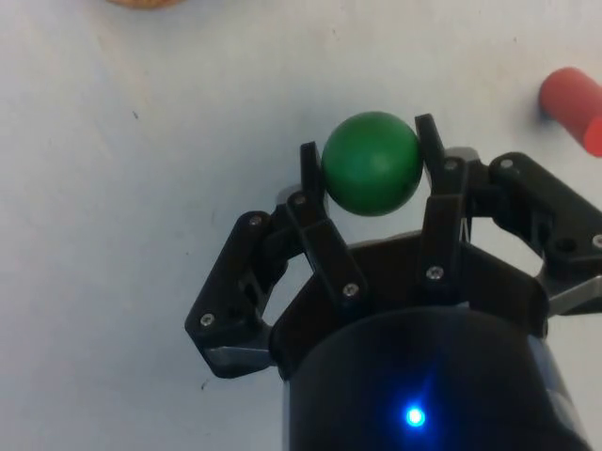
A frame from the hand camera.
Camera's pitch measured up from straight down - 35°
